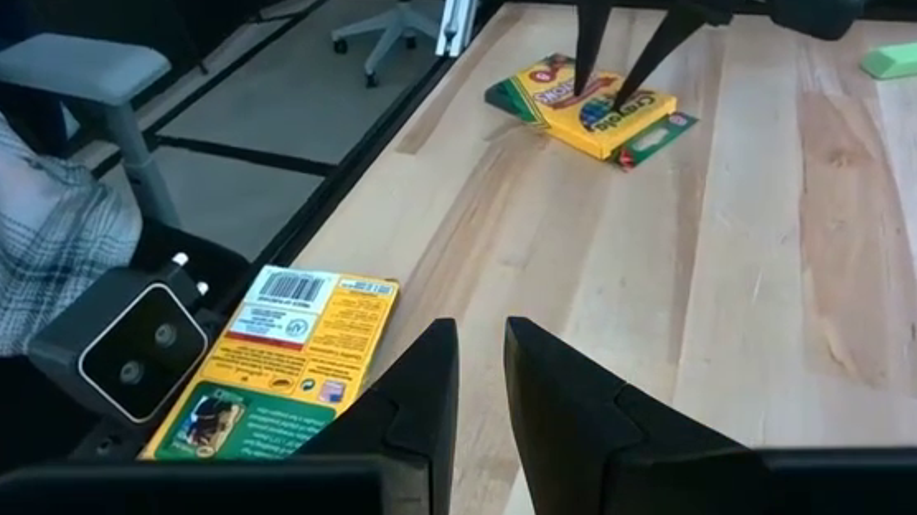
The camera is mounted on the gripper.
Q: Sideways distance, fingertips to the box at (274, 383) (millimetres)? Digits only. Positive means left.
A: 76
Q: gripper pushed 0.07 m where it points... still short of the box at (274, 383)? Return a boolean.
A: True
